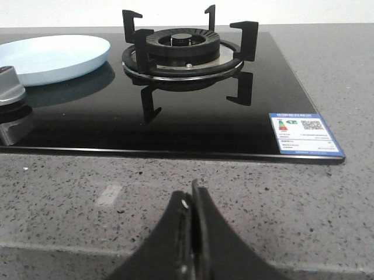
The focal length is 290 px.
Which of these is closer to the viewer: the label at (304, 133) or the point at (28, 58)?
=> label at (304, 133)
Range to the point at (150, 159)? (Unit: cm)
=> 23.1
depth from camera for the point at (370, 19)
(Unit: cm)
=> 63.7
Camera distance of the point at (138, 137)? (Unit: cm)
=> 24.9
